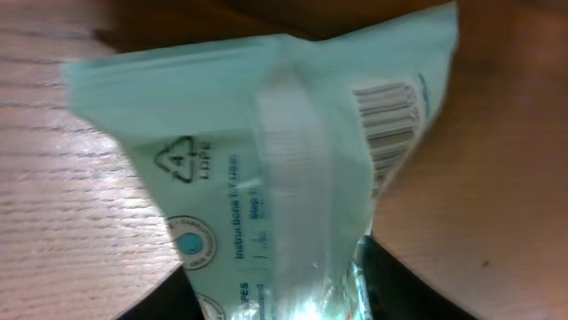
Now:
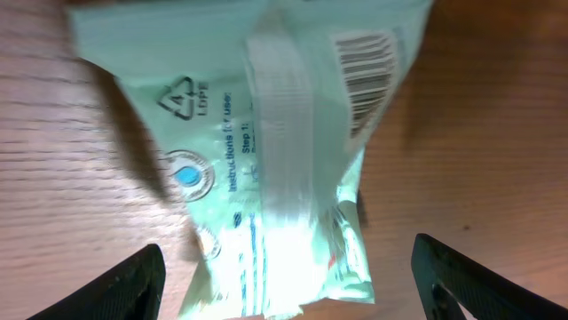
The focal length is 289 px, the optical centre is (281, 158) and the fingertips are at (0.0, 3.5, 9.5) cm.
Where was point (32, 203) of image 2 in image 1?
[21, 255]
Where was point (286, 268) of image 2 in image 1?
out of view
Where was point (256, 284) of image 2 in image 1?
out of view
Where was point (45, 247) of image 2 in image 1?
[35, 299]
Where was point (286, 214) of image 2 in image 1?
[299, 284]
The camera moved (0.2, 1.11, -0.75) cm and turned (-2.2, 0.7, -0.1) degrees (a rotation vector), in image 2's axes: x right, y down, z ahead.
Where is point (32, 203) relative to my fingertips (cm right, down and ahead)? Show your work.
In image 1: (21, 255)
Lens distortion: small
With the camera's turn undone = (21, 255) rotated by (2.2, -0.7, 0.1) degrees = (18, 243)
Disparity in y = 243 - 203 = 40 px
Pixels from centre = 243 - 158 = 85 px
Depth = (focal length · move down - pixels from centre · move ahead) / disparity = (289 · 1.11 - 85 · (-0.75)) / 40 = (320.79 - (-63.75)) / 40 = 384.54 / 40 = 9.6 cm
Right of the camera = (x - centre x) · depth / focal length = (32 - 281) · 9.6 / 289 = -8.3 cm
Down from the camera = (y - centre y) · depth / focal length = (203 - 158) · 9.6 / 289 = 1.5 cm
Offset = (right, down, depth) - fingertips = (-8.3, 1.5, 9.6) - (0.0, 3.5, 9.5) = (-8.3, -2.0, 0.1) cm
Between the fingers? no
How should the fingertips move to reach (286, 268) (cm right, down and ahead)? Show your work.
In image 1: out of view, so can't triangulate
Estimated depth ≈ 8.6 cm
Right of the camera = (x - centre x) · depth / focal length = (286 - 281) · 8.6 / 289 = 0.1 cm
Down from the camera = (y - centre y) · depth / focal length = (268 - 158) · 8.6 / 289 = 3.3 cm
Offset = (right, down, depth) - fingertips = (0.1, 3.3, 8.6) - (0.0, 3.5, 9.5) = (0.1, -0.2, -0.9) cm
Between the fingers? yes
